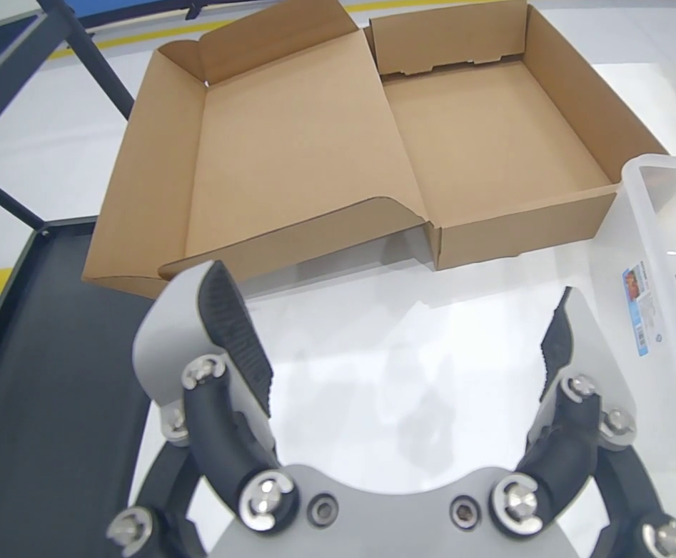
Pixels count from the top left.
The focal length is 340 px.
What's the depth to the point at (629, 176) in cm? Digits only.
Answer: 19.9
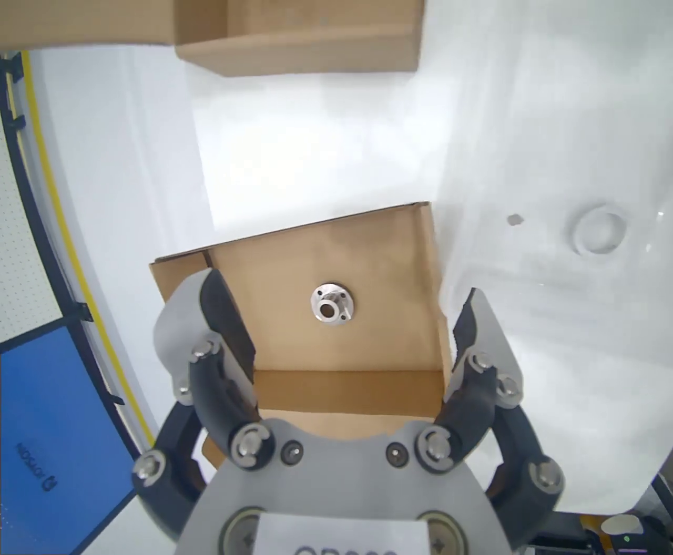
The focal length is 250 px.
What's the depth to the point at (503, 113) in cm? Digits only.
Answer: 20.8
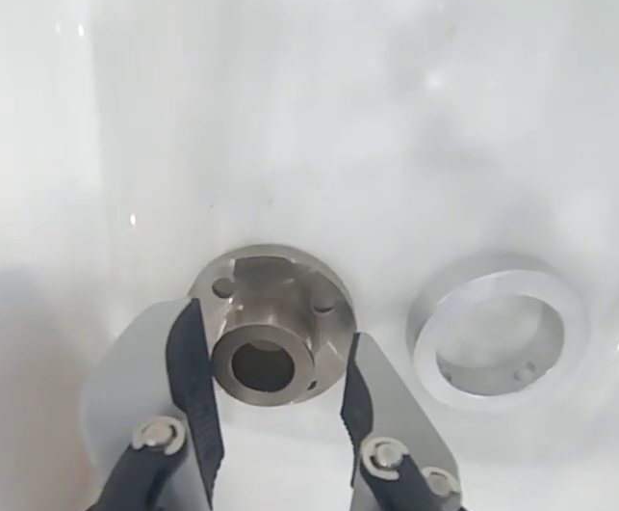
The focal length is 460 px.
What's the depth to the point at (379, 193) in cm? Digits only.
Answer: 13.7
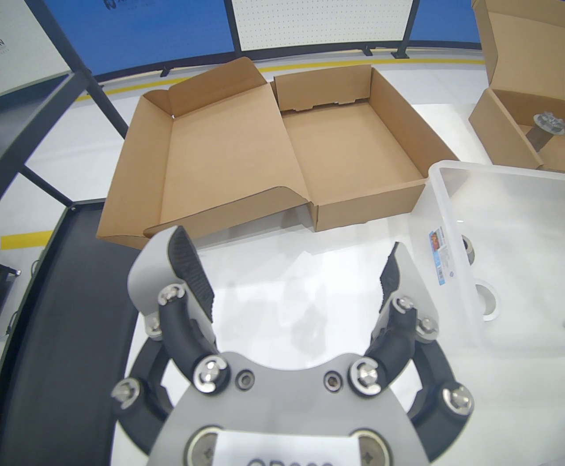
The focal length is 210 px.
What's the depth to the point at (122, 408) in cm? Digits only.
Answer: 6.1
